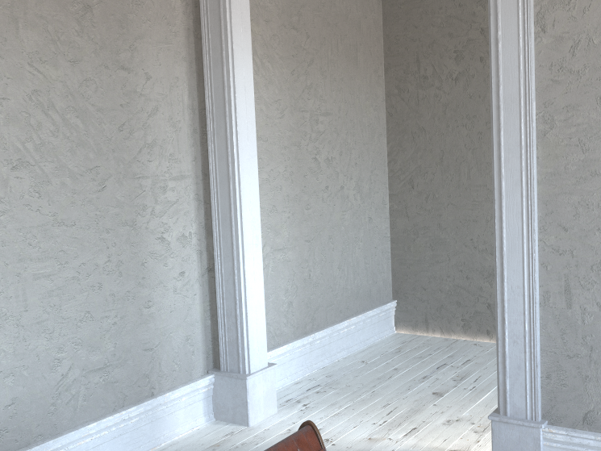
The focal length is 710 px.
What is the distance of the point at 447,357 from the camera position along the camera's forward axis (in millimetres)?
5468

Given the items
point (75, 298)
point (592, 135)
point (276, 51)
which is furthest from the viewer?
point (276, 51)

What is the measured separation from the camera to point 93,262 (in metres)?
3.69

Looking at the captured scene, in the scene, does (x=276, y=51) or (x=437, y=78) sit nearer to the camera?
(x=276, y=51)

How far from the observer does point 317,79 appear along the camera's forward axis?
5.34 m

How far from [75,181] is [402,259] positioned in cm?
338

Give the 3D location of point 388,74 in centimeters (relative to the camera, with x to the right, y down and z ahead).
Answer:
(76, -131, 616)

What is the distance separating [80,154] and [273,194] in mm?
1588

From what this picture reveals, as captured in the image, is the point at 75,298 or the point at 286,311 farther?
the point at 286,311

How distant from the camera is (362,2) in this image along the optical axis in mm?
5873

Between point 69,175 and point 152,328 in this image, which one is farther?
point 152,328

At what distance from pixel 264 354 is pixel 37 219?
1.62m

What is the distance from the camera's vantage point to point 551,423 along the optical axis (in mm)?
3264

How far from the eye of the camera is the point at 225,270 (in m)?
4.29

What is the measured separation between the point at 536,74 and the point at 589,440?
1.65 meters

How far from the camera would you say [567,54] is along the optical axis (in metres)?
3.06

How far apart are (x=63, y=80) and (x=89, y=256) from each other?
34.7 inches

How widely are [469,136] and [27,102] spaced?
3590mm

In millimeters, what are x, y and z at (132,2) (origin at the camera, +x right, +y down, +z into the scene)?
(-899, -1196, 3877)

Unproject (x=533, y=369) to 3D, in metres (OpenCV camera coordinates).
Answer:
(1.08, 0.66, 3.26)

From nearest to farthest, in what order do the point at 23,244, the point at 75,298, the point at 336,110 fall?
the point at 23,244 → the point at 75,298 → the point at 336,110

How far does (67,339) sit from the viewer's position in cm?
358

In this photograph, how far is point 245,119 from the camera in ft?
13.8
